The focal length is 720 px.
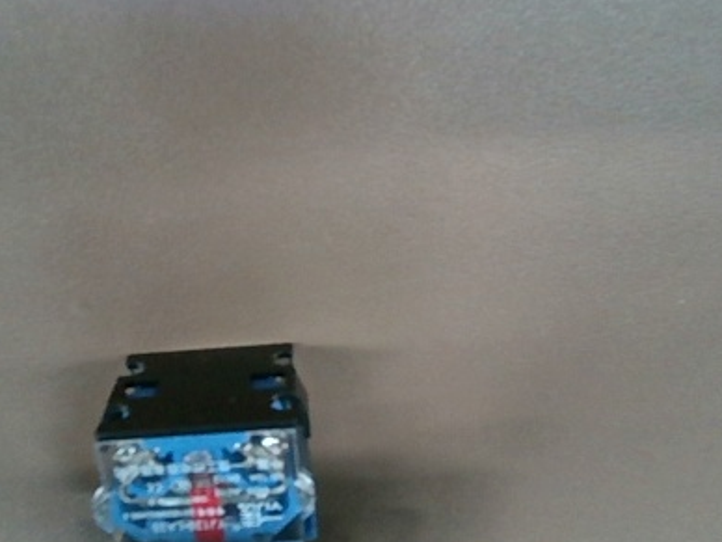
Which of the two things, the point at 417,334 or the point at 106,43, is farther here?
the point at 417,334

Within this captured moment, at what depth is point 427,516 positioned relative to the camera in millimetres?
159

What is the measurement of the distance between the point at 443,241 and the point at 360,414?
0.131ft

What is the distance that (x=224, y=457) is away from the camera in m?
0.12

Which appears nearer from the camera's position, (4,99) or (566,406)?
(4,99)

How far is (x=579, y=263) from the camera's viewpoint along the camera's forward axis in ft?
0.46

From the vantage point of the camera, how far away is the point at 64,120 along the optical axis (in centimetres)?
11.7

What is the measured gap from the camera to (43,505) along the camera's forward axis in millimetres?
146

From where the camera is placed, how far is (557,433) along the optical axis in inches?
6.07

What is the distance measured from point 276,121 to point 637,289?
0.250 feet

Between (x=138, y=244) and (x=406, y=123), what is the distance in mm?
52

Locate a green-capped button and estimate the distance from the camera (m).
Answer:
(207, 500), 0.118 m

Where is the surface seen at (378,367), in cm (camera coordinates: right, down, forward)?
(0.3, 1.9, 14.3)

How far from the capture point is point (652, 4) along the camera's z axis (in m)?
0.12

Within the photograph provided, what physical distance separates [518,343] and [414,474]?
0.04m

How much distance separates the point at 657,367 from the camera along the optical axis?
0.15 m

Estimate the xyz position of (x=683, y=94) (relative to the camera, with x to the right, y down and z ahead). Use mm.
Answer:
(55, -30, 129)
